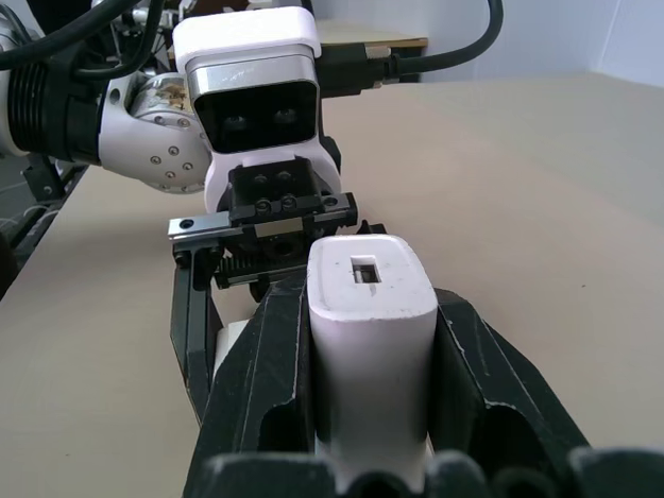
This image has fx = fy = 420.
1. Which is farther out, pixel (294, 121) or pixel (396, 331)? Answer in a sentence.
Pixel (294, 121) is the farther one.
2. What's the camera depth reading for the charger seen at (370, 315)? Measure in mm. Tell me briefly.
68 mm, roughly.
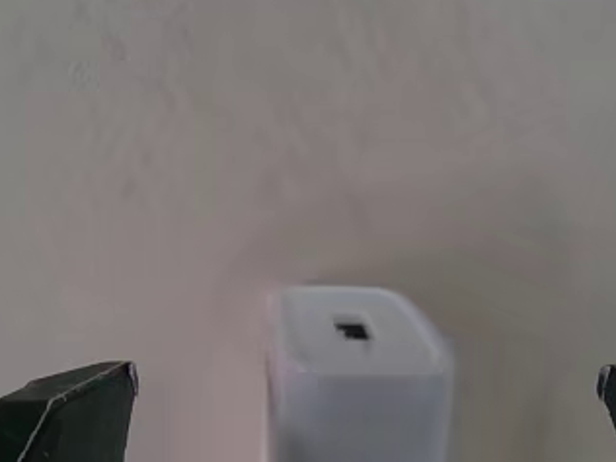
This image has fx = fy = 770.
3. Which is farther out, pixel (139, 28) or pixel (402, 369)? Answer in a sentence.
Pixel (139, 28) is the farther one.
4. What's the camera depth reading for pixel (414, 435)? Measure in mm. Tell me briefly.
93 mm, roughly.
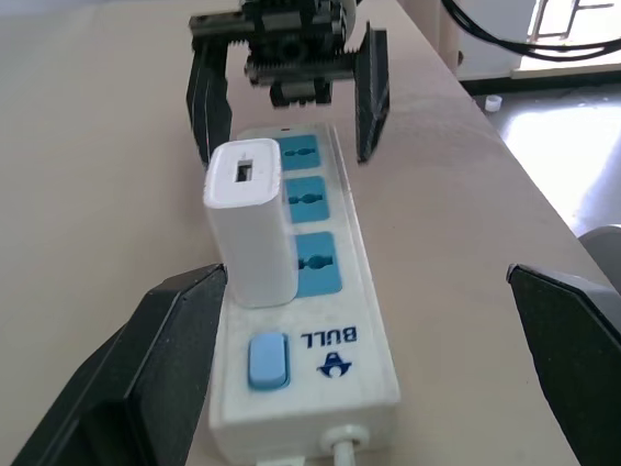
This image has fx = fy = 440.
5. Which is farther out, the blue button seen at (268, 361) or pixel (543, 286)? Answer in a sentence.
The blue button seen at (268, 361) is the farther one.
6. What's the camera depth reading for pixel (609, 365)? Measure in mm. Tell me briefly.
67 mm, roughly.
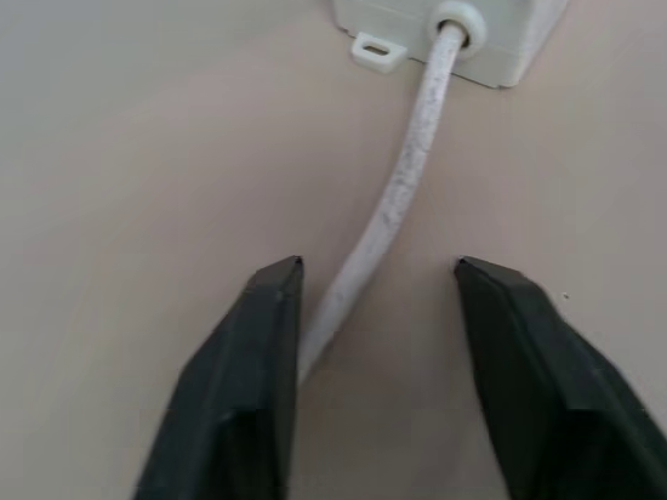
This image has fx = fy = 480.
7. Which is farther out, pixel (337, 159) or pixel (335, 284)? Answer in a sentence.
Pixel (337, 159) is the farther one.
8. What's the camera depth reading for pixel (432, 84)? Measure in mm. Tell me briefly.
110 mm, roughly.
